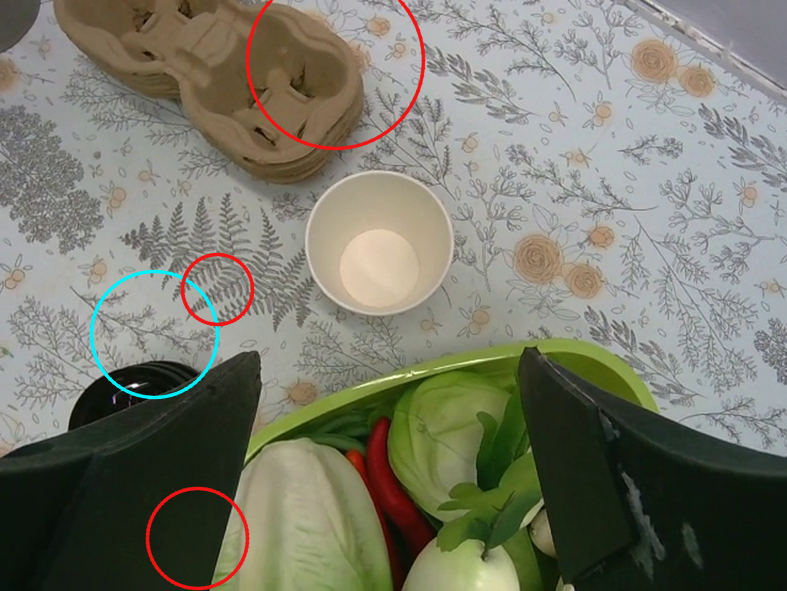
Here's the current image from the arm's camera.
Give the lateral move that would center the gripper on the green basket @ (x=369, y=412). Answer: 1.5 centimeters to the left
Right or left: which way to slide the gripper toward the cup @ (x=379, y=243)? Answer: left
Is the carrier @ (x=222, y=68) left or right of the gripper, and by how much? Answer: 11.6 centimeters to the left
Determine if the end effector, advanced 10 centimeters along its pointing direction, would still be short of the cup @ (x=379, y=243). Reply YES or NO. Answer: YES
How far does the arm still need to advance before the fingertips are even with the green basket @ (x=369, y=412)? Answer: 6.6 centimeters
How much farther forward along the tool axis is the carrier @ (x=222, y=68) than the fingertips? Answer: 24.6 centimeters
